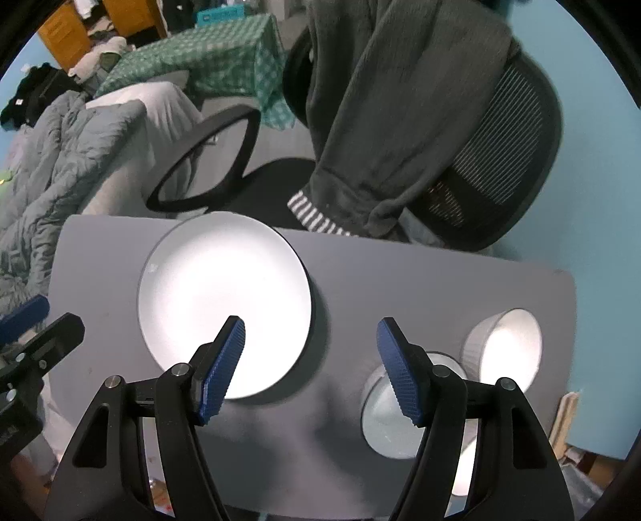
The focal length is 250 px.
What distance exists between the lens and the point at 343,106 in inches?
13.58

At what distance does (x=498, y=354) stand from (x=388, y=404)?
0.188 meters

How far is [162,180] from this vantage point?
366mm

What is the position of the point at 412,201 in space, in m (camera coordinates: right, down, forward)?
(0.179, -0.104, 0.404)

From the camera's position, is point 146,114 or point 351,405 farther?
point 146,114

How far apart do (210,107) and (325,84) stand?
1.195 metres

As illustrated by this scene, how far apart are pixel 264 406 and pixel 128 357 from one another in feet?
0.620

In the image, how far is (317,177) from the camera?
19.81 inches

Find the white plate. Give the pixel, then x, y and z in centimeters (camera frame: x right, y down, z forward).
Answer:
[224,301], at (-9.3, 4.4, 25.0)

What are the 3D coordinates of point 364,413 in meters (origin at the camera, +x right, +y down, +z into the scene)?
(0.045, 0.131, 0.178)

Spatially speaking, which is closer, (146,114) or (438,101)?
(438,101)

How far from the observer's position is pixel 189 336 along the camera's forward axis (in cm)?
23.8

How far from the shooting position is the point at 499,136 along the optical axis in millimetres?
224

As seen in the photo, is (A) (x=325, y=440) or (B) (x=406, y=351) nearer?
(B) (x=406, y=351)

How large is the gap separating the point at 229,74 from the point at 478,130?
1314 mm

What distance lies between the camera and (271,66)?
0.966 metres

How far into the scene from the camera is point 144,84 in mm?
685

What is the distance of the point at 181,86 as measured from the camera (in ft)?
3.086
